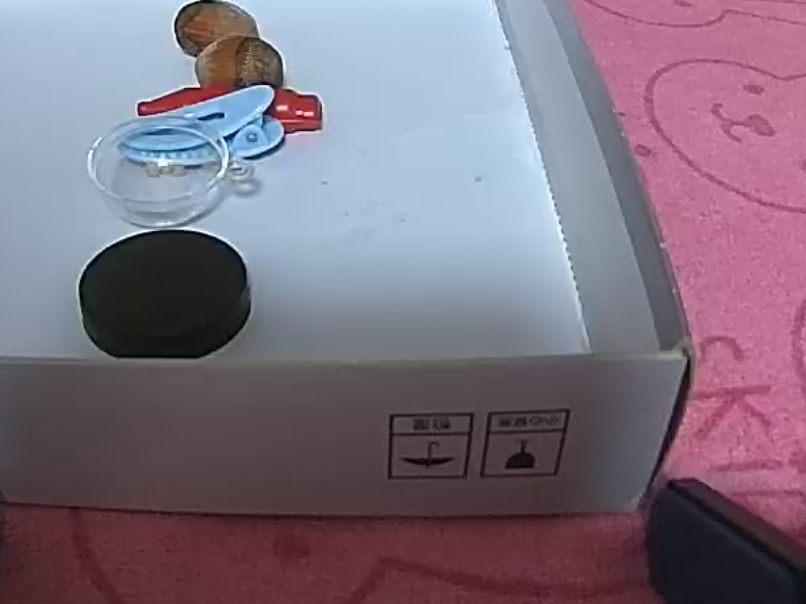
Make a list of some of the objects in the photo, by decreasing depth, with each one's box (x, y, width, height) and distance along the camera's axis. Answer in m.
- brown nut: [173, 0, 85, 57], 0.274 m
- brown nut: [195, 35, 89, 53], 0.252 m
- blue hair clip: [116, 84, 168, 82], 0.232 m
- black round disc: [78, 230, 172, 128], 0.191 m

